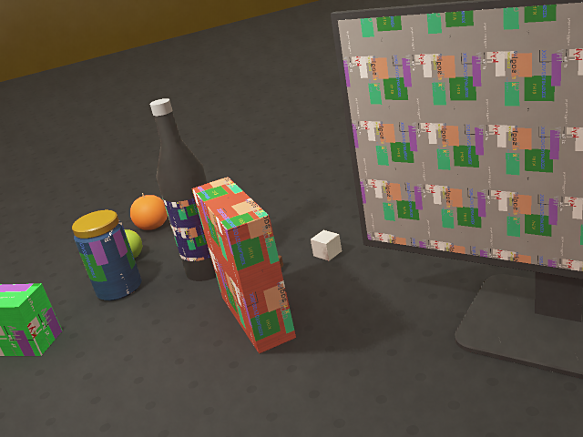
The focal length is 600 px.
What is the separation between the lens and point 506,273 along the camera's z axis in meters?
0.871

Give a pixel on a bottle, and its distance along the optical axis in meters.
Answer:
(178, 194), 0.935 meters

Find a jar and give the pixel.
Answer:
(107, 255)

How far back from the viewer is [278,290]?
0.787 meters

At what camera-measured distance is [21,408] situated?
802 mm

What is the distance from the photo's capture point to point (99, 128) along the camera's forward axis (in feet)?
6.544

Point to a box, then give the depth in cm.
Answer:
(245, 262), 75.1 cm

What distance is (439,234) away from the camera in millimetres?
777

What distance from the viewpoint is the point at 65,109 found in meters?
2.337

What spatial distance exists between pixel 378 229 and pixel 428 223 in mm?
78

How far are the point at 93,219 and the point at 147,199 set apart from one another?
22.7cm

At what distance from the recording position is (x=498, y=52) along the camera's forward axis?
2.059ft

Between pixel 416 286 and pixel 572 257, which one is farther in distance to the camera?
pixel 416 286

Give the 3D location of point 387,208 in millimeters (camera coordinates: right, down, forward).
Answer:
(130, -13, 803)

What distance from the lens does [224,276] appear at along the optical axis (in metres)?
0.858

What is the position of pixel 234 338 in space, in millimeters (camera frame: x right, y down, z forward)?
(-81, 171, 852)

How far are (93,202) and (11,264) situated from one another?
26.9 centimetres

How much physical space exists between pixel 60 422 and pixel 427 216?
53.8cm
